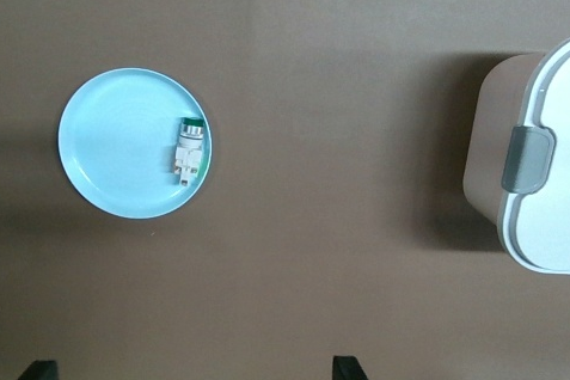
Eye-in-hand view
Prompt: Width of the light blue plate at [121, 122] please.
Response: 18.5 cm

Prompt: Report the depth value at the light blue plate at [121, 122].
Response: 56.6 cm

